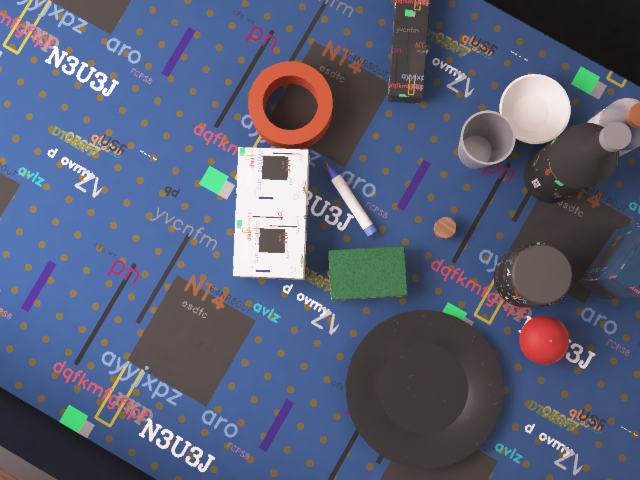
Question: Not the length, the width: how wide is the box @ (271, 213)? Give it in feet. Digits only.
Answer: 0.3

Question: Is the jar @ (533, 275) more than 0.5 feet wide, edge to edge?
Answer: no

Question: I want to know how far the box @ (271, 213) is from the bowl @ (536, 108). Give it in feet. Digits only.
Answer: 1.3

